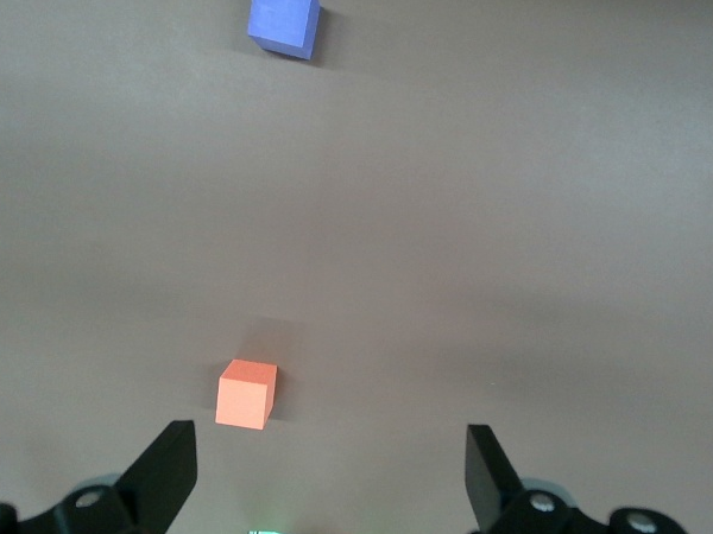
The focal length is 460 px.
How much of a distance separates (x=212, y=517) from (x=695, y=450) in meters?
0.70

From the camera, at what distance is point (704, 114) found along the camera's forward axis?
0.53m

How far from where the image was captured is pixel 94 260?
599 millimetres

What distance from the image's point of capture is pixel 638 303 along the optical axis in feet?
1.92

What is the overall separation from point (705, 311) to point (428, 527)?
48.7 cm

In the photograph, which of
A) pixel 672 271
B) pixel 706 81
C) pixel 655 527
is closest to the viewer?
pixel 655 527

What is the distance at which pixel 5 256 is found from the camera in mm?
601

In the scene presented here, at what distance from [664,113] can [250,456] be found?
0.70 m

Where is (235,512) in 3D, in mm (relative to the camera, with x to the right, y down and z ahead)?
(-178, 363, 680)

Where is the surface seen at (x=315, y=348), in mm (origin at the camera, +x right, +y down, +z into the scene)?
(-55, 109, 616)

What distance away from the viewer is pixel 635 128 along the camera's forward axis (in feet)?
1.77

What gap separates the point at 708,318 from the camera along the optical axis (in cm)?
58.8

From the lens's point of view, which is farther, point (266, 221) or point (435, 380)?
point (435, 380)

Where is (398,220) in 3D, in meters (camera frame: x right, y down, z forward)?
(0.053, -0.059, 0.574)

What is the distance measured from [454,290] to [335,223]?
175 millimetres

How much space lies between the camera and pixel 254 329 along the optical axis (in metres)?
0.61

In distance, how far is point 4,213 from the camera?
58.8cm

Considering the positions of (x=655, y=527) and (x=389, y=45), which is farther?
(x=389, y=45)

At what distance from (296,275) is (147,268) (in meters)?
0.19

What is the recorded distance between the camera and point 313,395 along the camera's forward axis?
63.2cm

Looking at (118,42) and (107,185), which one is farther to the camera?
(107,185)

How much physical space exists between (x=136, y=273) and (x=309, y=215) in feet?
0.79

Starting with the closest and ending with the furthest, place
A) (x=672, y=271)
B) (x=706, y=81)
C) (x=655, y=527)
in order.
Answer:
(x=655, y=527)
(x=706, y=81)
(x=672, y=271)
